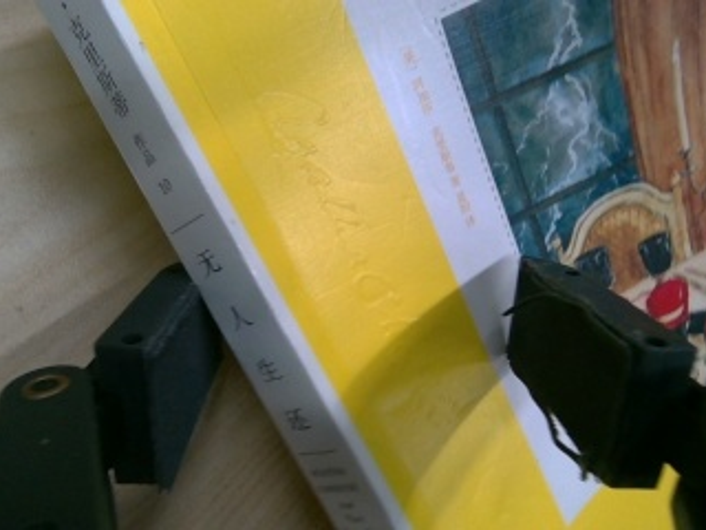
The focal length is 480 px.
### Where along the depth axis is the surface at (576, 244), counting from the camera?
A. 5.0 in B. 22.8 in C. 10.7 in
A

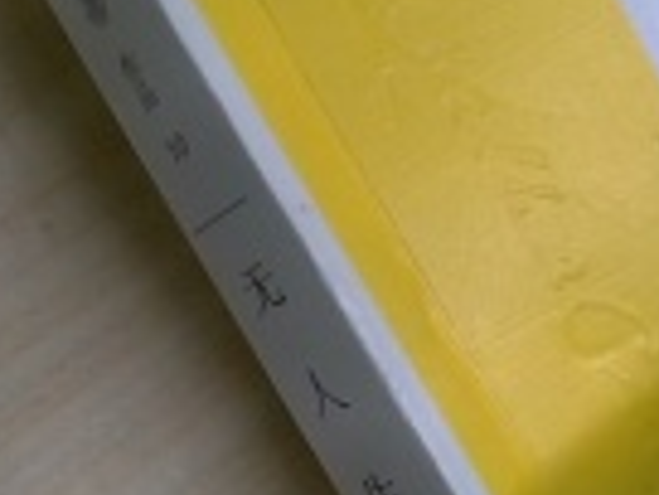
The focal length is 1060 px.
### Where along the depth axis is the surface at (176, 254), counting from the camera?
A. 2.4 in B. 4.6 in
B

